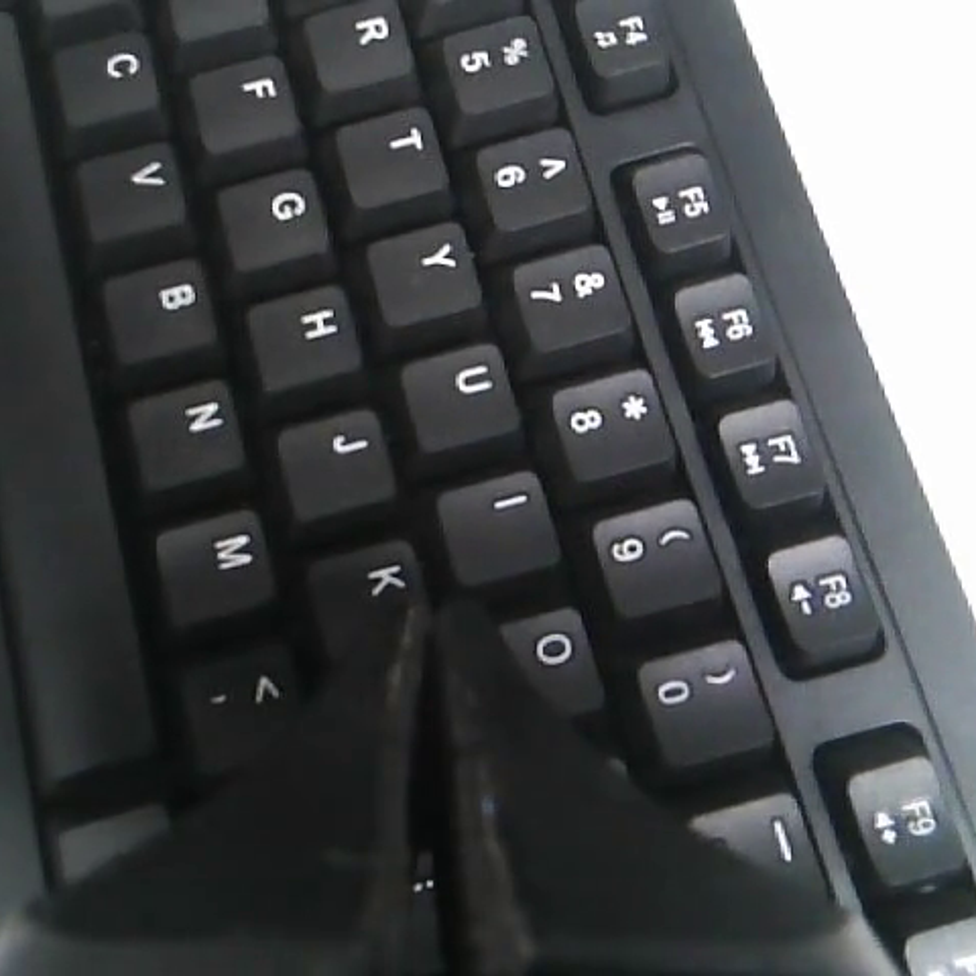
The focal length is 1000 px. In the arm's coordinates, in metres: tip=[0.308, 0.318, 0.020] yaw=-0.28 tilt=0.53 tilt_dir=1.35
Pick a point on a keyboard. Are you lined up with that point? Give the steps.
Keyboard: pixel (275, 324)
Going straight down, the gripper lands at: (428, 719)
Offset right in the image: about -0.023 m
Offset up in the image: about 0.054 m
Image right, in the arm's axes = (cos(yaw), sin(yaw)) = (cos(-0.28), sin(-0.28)) = (0.961, -0.276)
Image up, in the arm's axes = (-sin(yaw), cos(yaw)) = (0.276, 0.961)
Move = offset right * image right + offset up * image up = -0.023 * (0.961, -0.276) + 0.054 * (0.276, 0.961) = (-0.007, 0.058) m
New position = tip + move = (0.308, 0.318) + (-0.007, 0.058) = (0.301, 0.376) m
Length of the move = sqrt((-0.007)^2 + 0.058^2) = 0.058 m
Lined up (within 0.02 m)? 0.058 >= 0.02, so no
